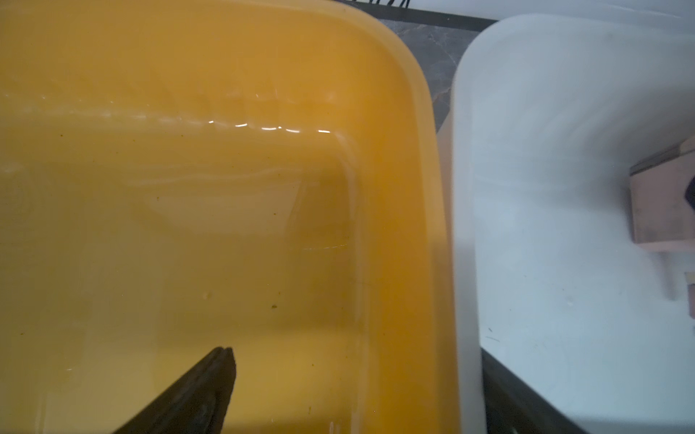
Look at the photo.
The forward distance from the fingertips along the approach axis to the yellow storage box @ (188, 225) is 68 mm.
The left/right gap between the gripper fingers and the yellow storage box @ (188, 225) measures 95 mm left.
